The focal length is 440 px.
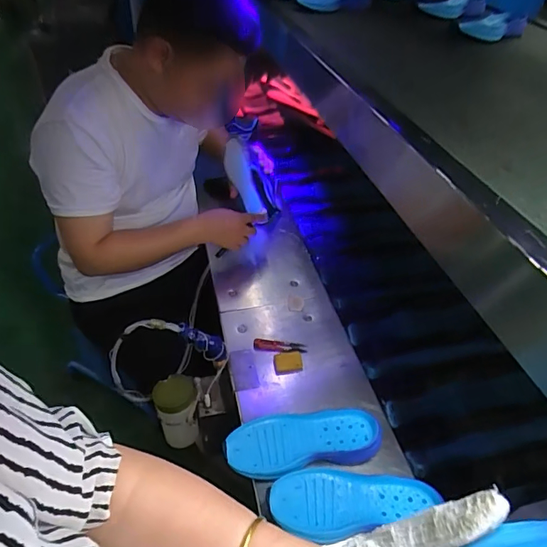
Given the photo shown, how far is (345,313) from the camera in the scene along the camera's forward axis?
3.302 ft

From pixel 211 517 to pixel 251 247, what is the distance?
34.30 inches

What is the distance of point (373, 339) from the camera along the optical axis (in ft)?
3.21

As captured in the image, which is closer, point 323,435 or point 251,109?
point 323,435

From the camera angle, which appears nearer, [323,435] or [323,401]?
[323,435]

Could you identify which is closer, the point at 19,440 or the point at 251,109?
the point at 19,440

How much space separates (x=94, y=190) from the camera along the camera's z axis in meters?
0.85

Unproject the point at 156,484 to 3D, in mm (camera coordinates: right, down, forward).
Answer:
(-86, 155, 321)

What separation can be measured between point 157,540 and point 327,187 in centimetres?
125.3

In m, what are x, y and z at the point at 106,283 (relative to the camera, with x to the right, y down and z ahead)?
(-0.402, 0.023, 1.057)

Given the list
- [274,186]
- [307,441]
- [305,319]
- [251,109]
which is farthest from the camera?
[251,109]

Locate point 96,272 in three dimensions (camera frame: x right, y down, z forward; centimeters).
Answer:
(-37.5, -0.2, 92.9)

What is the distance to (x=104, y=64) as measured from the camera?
2.903ft

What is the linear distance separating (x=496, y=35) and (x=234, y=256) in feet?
2.87

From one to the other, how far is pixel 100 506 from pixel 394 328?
80.9 centimetres

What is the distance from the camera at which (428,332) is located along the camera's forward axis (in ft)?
3.24

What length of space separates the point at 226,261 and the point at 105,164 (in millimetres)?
359

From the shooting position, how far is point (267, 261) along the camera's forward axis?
42.61 inches

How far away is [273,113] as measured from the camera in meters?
2.00

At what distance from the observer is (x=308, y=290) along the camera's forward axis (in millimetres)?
978

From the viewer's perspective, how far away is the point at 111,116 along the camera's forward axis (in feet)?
2.61

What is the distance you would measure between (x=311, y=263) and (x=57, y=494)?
0.84 metres

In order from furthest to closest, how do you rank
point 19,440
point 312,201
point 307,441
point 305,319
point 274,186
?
point 312,201, point 274,186, point 305,319, point 307,441, point 19,440
